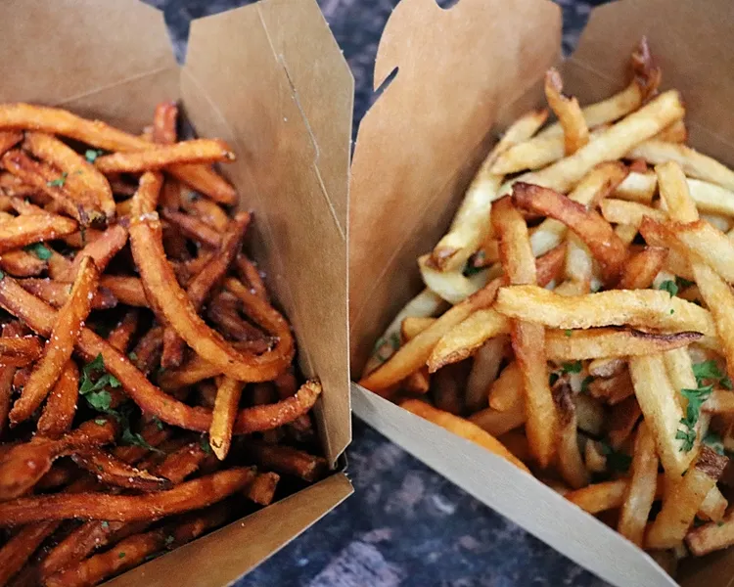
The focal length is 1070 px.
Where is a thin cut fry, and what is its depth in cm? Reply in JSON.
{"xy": [604, 309], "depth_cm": 30.7}
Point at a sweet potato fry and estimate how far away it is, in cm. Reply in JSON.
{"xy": [527, 335], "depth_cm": 31.3}
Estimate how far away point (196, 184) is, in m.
0.38
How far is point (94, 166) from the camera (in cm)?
36.0
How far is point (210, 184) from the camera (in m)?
0.38
